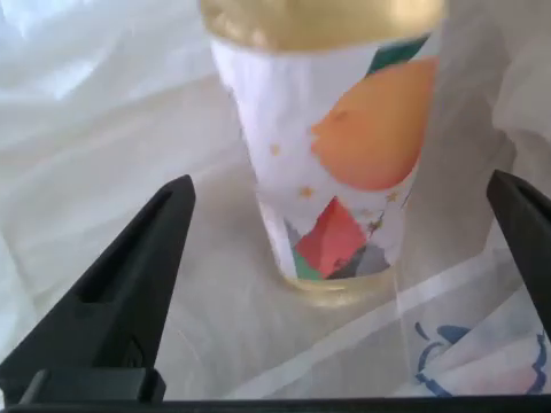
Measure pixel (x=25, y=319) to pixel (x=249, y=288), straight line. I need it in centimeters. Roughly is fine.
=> About 9 centimeters.
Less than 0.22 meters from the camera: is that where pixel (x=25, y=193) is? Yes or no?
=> Yes.
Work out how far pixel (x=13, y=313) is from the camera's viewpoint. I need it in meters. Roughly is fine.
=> About 0.15 meters.
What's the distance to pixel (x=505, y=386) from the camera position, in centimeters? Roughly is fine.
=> About 14 centimeters.
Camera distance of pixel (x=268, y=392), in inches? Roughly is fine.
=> About 6 inches.
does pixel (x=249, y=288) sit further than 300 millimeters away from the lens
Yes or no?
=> No.
